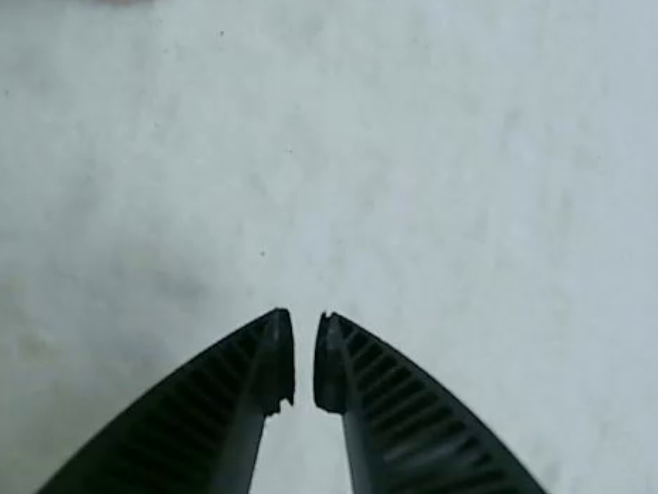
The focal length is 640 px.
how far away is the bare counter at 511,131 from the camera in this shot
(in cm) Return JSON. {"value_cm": 24.4}
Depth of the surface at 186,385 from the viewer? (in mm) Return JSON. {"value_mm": 110}
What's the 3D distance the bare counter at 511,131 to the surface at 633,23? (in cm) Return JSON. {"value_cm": 8.5}
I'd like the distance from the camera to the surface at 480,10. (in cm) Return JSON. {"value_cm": 24.5}
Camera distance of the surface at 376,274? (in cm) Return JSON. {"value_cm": 21.4}
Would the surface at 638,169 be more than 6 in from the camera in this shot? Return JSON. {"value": true}
